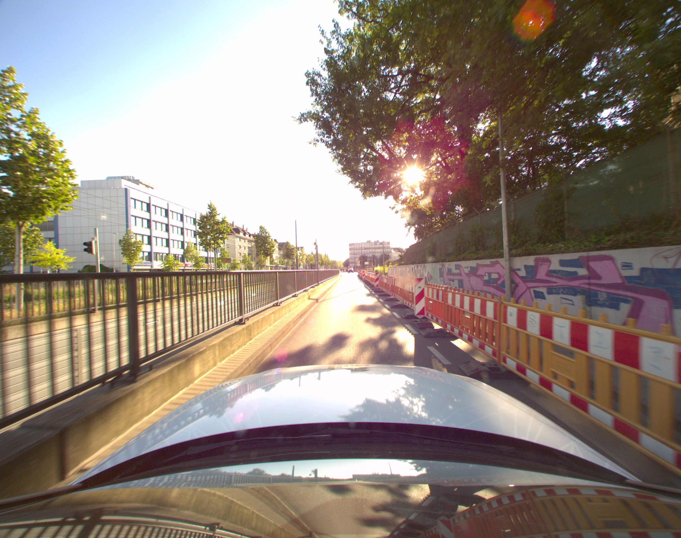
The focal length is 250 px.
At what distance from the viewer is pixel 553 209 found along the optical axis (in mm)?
7967

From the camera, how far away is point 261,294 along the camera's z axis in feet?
19.9

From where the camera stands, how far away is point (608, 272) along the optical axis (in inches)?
187

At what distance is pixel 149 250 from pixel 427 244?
2227 inches

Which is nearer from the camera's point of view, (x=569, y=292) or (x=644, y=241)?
(x=644, y=241)

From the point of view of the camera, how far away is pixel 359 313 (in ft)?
28.3

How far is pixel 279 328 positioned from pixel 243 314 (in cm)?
118

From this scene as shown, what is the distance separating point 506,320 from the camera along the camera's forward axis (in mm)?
3538

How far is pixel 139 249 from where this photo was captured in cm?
2666

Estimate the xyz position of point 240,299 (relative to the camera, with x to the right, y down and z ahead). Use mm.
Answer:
(-2004, 599, 4858)

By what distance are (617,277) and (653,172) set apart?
9.14ft

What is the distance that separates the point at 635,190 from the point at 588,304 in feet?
9.83

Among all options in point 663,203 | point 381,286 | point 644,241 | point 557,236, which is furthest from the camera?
point 381,286

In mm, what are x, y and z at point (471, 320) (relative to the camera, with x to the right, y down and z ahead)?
(2272, 945, 4579)

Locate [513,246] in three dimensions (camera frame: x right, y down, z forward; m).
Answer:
(6.37, -0.79, 9.63)

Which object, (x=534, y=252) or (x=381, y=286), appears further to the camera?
(x=381, y=286)

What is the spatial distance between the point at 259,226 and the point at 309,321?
2158 centimetres

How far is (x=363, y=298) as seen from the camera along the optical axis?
13.2m

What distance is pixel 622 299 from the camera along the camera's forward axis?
4.53m

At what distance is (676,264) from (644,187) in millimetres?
2970

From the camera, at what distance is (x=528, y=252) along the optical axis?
23.6 feet

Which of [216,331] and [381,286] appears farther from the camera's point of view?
[381,286]

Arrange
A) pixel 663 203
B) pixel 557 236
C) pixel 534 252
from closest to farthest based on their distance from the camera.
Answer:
pixel 663 203 → pixel 534 252 → pixel 557 236
